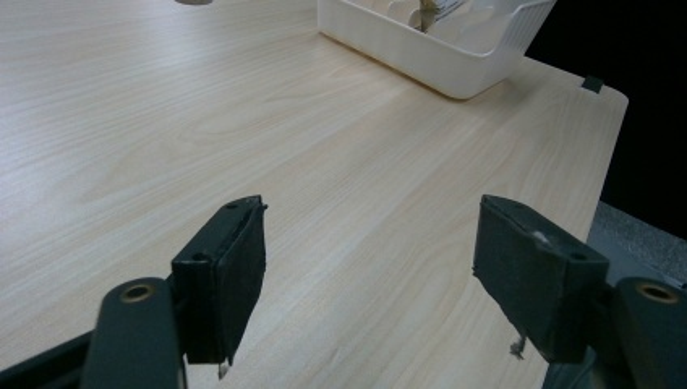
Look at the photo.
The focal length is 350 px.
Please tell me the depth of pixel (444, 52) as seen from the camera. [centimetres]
approximately 32.3 cm
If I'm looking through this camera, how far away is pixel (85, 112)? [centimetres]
approximately 26.0 cm
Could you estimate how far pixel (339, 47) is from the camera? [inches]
approximately 16.3 in
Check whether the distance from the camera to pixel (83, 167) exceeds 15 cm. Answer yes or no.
yes
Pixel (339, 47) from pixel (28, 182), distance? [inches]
approximately 12.7 in
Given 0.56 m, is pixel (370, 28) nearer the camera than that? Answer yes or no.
yes
